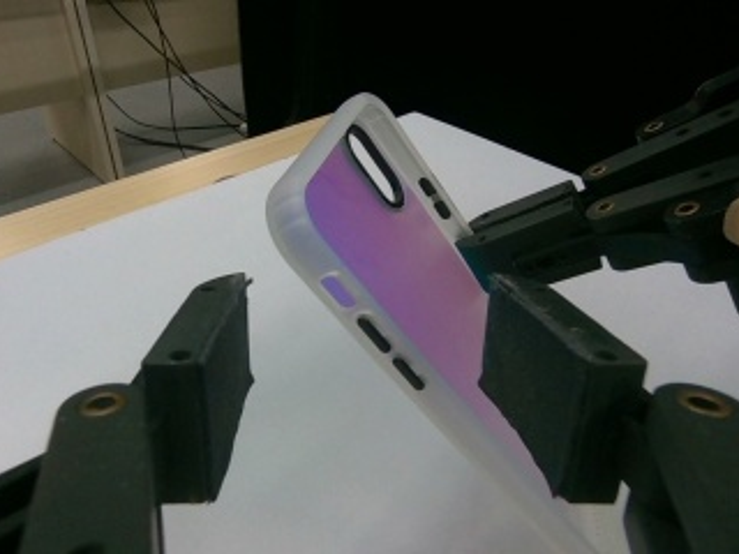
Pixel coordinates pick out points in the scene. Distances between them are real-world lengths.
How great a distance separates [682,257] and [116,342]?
0.353 metres

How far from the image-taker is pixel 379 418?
0.288 m

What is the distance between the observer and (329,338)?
13.46 inches

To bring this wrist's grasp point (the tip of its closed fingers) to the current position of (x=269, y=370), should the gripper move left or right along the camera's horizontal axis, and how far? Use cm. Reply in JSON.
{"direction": "left", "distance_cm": 6.6}

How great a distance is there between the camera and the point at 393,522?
0.791 feet

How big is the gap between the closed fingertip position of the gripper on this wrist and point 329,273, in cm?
2.2

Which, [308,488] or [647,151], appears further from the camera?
[308,488]

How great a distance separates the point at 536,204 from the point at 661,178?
3.8 centimetres

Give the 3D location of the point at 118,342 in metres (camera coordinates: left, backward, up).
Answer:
(0.188, -0.361, -0.049)

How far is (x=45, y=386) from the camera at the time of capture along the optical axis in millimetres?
334

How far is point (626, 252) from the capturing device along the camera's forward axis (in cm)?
16.5

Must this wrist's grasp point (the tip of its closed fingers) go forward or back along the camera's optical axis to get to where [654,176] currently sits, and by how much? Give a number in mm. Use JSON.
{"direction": "forward", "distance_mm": 52}

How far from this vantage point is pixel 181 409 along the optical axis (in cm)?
6.8

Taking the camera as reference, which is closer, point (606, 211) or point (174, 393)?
point (174, 393)

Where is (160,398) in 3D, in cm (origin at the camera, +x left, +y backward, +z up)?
(2.9, -6.7, -1.7)

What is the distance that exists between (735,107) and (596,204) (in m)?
0.046

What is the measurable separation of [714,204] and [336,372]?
22.4 centimetres

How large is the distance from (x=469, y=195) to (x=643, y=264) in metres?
0.308

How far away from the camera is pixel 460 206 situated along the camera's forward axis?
45.3 centimetres

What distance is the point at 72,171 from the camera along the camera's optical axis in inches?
61.03

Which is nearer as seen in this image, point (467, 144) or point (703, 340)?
point (703, 340)

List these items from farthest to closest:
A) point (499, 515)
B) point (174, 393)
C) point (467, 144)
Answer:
point (467, 144) → point (499, 515) → point (174, 393)

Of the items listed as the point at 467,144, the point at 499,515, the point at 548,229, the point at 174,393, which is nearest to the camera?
the point at 174,393

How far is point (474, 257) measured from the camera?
19.1cm

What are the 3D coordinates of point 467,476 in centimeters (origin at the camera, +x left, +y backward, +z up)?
(-4.9, -25.7, -10.1)

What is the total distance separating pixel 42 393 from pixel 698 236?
37.8cm

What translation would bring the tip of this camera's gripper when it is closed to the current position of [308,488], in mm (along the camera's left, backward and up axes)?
(32, -145, -102)
